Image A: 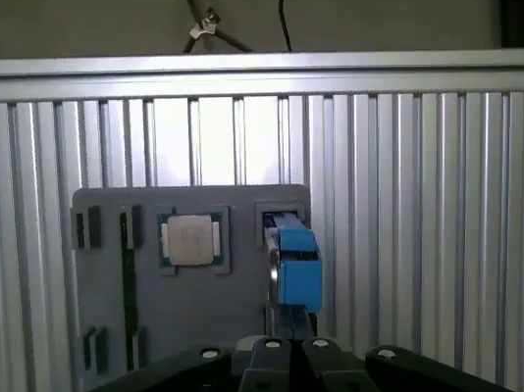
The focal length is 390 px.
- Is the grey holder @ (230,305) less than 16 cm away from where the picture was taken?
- nope
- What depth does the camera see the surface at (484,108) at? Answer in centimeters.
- 34.7 cm
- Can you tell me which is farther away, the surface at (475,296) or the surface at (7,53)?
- the surface at (7,53)
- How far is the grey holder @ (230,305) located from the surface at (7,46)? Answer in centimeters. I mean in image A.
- 110.3 cm
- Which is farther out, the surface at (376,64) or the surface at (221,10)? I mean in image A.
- the surface at (221,10)
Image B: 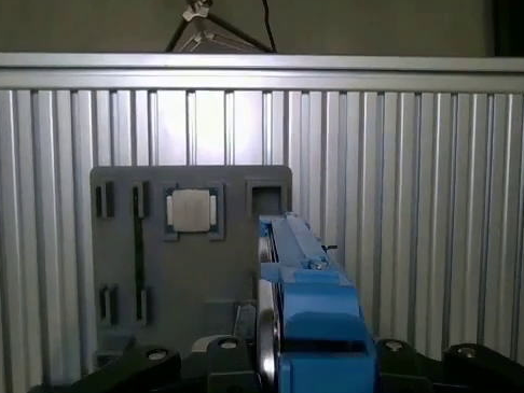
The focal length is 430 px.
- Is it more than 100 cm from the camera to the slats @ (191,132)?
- nope
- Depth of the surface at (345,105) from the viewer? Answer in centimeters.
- 44.9 cm
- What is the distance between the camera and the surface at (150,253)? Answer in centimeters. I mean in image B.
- 44.0 cm
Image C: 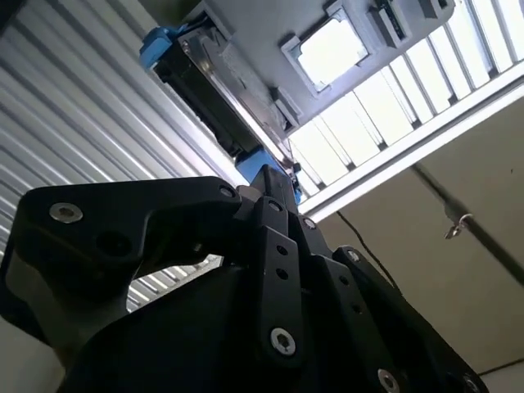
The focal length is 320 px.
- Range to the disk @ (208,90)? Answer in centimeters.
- 16.5 cm
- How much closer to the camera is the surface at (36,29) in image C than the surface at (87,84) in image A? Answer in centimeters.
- 4.9 cm
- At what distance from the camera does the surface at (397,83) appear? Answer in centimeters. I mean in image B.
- 44.5 cm
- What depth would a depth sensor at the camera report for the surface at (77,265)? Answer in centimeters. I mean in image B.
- 44.8 cm
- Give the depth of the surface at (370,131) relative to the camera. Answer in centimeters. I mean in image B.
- 44.8 cm
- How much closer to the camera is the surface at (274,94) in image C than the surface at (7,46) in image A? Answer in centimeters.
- 75.4 cm
